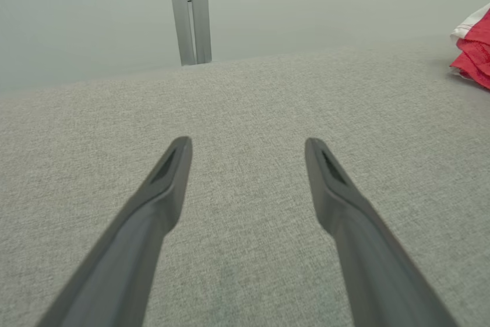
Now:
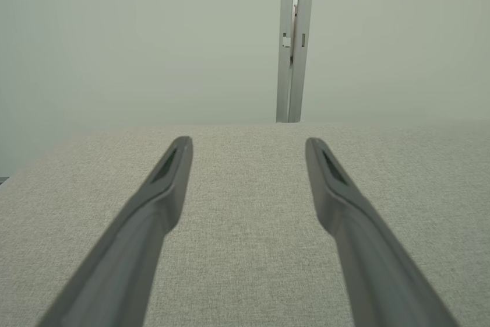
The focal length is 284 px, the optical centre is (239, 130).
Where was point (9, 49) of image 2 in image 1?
out of view
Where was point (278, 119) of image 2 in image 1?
[184, 57]
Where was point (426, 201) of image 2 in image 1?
[393, 170]
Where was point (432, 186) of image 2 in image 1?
[395, 142]
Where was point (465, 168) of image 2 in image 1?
[426, 105]
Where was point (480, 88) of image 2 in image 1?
[403, 3]
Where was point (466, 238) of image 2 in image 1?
[465, 231]
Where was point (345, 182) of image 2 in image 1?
on the gripper
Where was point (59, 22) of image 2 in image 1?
out of view
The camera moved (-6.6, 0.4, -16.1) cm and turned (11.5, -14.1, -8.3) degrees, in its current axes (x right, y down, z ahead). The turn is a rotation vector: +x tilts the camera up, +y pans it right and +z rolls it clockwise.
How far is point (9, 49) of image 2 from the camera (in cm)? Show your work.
Match in image 1: out of view, so can't triangulate
Depth by eye ≈ 76.4 cm
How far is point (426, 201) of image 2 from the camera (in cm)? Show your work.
Match in image 1: (393, 170)
Lens distortion: small
With the camera's turn undone = (393, 170) rotated by (-11.5, 14.1, 8.3) degrees = (500, 280)
Parallax in y = 280 − 201 = 79 px
Pixels from centre = 280 − 130 = 150 px
Depth = (focal length × move down − pixels from centre × move ahead) / parallax = (284 × 0.4 − 150 × (-16.1)) / 79 = (113.6 − (-2415)) / 79 = 2528.6 / 79 = 32.0 cm
